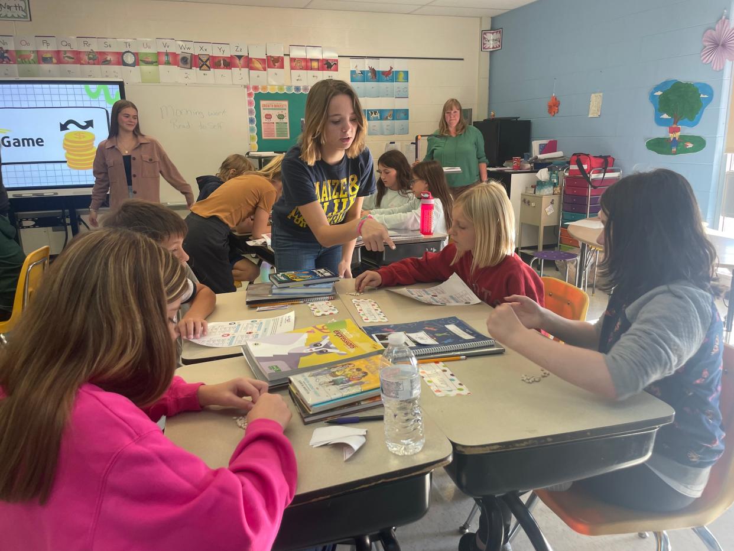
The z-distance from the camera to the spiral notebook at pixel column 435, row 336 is 1.46 m.
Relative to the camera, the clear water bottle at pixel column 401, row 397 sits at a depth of 1.12 m.
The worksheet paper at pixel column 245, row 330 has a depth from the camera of 1.57 m.
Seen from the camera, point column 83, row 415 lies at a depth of 0.90 m.
